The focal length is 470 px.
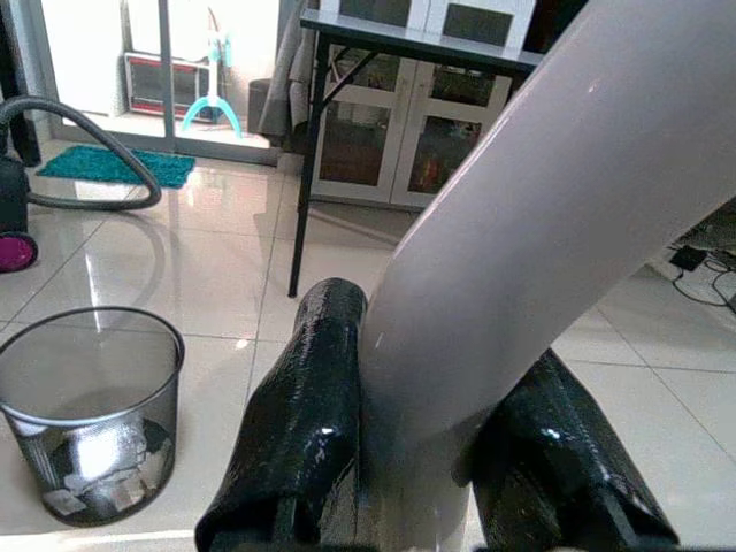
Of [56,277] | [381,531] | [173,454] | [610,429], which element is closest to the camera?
[610,429]

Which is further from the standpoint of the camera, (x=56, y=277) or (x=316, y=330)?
(x=56, y=277)

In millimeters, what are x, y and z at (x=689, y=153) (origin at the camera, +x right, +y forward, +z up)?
(44, 65, 16)

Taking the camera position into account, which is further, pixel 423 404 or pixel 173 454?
pixel 173 454

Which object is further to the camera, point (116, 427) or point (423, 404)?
point (116, 427)

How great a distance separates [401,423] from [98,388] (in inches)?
34.61

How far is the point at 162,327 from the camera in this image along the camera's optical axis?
2.434 feet

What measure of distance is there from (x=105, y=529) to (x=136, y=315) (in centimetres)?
31.8

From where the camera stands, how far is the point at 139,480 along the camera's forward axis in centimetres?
70.9

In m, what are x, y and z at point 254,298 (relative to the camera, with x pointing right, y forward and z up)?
(-0.289, 1.181, -0.066)

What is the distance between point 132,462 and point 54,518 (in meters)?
0.151

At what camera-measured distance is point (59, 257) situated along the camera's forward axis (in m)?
1.186

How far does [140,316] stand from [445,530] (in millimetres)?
772

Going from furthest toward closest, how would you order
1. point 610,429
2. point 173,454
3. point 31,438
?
point 173,454
point 31,438
point 610,429

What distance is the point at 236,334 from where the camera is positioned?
1062 mm

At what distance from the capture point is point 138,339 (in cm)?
76.6

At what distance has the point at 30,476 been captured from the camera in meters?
0.738

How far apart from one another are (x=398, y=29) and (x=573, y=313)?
1.240 meters

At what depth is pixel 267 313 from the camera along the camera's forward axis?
3.750ft

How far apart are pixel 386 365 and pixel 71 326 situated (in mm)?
818

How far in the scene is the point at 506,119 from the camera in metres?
0.065

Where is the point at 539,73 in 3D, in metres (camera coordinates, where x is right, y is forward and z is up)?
(0.025, 0.068, 0.029)

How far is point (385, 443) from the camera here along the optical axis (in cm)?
6.6
